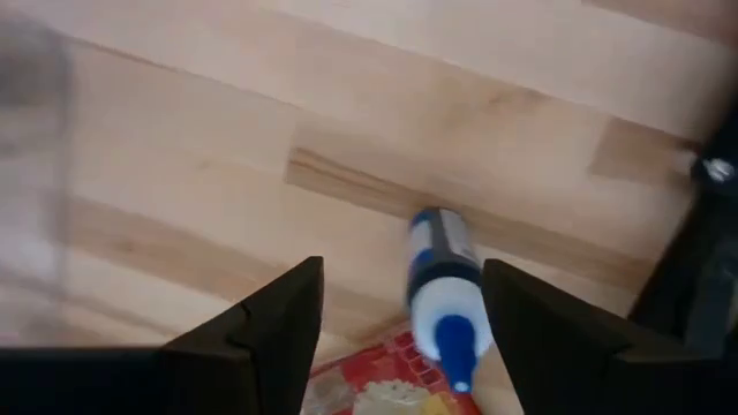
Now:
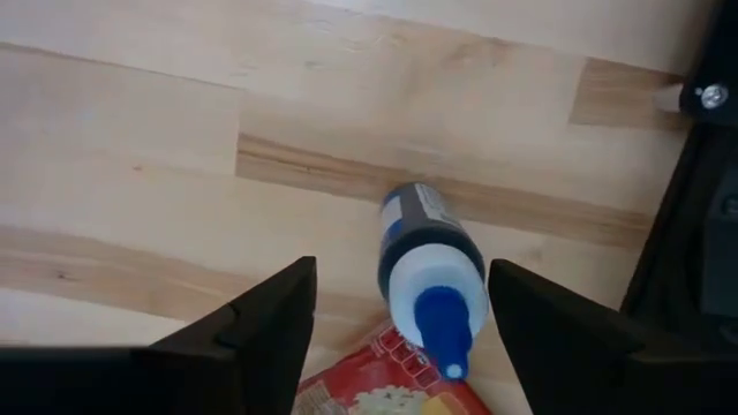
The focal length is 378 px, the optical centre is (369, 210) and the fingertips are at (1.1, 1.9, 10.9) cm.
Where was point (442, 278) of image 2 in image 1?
[458, 308]
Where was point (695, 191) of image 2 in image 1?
[694, 249]
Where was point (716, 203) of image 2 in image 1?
[712, 262]
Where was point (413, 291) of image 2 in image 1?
[434, 316]
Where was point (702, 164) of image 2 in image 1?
[704, 226]
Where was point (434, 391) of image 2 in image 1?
[435, 389]
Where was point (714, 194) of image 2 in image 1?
[711, 254]
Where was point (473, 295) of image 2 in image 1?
[480, 325]
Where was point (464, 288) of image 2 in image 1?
[474, 319]
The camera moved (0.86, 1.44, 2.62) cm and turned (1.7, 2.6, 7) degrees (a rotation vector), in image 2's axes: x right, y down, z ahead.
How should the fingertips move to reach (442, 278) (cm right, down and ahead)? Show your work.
Same point in image 1: (458, 308)
Lens distortion: small
Without the rotation = (458, 308) rotated by (-1.7, -2.6, -7) degrees = (453, 308)
Shift in y = 308 − 278 = 30 px
Pixels from centre = 308 − 210 = 98 px
Depth = (focal length × move down − pixels from centre × move ahead) ÷ shift = (378 × 1.44 − 98 × 2.62) ÷ 30 = (544.32 − 256.76) ÷ 30 = 287.56 ÷ 30 = 9.6 cm
Right of the camera = (x − centre x) × depth ÷ focal length = (442 − 369) × 9.6 ÷ 378 = 1.9 cm
Down from the camera = (y − centre y) × depth ÷ focal length = (278 − 210) × 9.6 ÷ 378 = 1.7 cm
Offset = (right, down, depth) − fingertips = (1.9, 1.7, 9.6) − (1.1, 1.9, 10.9) = (0.8, -0.2, -1.3) cm
Between the fingers? yes
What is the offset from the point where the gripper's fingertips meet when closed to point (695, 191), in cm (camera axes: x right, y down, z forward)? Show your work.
Same point in image 1: (694, 249)
Lens distortion: small
Without the rotation = (694, 249) rotated by (-1.7, -2.6, -7) degrees = (669, 221)
Shift in y = 221 − 191 = 30 px
Pixels from centre = 221 − 210 = 11 px
Depth = (focal length × move down − pixels from centre × move ahead) ÷ shift = (378 × 1.44 − 11 × 2.62) ÷ 30 = (544.32 − 28.82) ÷ 30 = 515.5 ÷ 30 = 17.2 cm
Right of the camera ≈ 15.1 cm
Down from the camera ≈ -0.8 cm
Offset = (right, down, depth) − fingertips = (15.1, -0.8, 17.2) − (1.1, 1.9, 10.9) = (14.0, -2.7, 6.3) cm
Between the fingers? no
